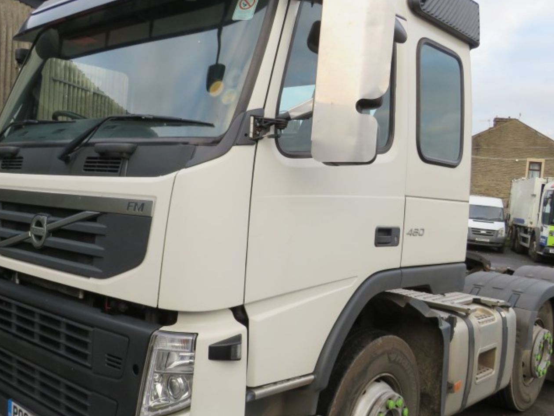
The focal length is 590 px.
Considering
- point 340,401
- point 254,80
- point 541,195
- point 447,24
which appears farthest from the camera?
point 541,195

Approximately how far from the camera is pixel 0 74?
8028mm

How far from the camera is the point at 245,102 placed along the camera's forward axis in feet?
7.88

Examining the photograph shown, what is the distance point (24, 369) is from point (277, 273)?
1.40m

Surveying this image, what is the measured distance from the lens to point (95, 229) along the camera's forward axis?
2.50 metres

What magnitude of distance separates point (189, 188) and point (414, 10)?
1.95m

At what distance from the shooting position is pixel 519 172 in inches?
1867

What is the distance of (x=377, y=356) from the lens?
3.10 metres

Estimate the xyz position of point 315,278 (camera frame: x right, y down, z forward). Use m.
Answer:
(0.18, 0.33, 2.74)

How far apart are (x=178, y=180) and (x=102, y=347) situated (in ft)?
2.58

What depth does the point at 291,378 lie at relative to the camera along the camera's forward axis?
102 inches

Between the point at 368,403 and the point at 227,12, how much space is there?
79.9 inches

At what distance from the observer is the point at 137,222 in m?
2.34

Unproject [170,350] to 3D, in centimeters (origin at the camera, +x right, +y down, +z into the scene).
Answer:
(-41, 55, 225)

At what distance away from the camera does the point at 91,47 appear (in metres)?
3.14

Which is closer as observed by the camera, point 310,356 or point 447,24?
point 310,356

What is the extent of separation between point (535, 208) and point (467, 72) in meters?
19.7

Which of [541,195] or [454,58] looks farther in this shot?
[541,195]

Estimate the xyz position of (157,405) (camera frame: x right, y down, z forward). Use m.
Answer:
(-0.47, 0.77, 2.27)

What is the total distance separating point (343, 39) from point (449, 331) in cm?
197

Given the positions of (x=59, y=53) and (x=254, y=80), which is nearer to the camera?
(x=254, y=80)

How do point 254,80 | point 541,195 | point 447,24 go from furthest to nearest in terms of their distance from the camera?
1. point 541,195
2. point 447,24
3. point 254,80

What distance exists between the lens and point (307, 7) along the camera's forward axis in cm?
262
